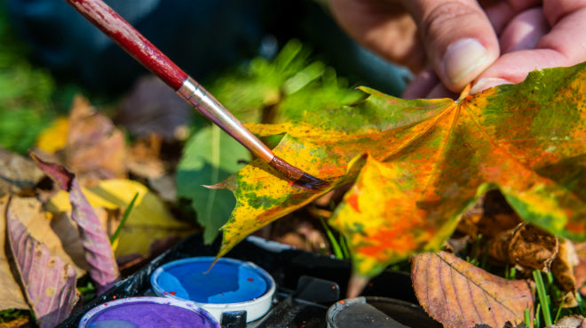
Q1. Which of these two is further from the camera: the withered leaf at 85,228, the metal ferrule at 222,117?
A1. That would be the withered leaf.

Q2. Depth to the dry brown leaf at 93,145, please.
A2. Somewhere near 26.9cm.

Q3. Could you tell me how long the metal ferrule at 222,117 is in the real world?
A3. I make the metal ferrule at 222,117 about 2.5cm.

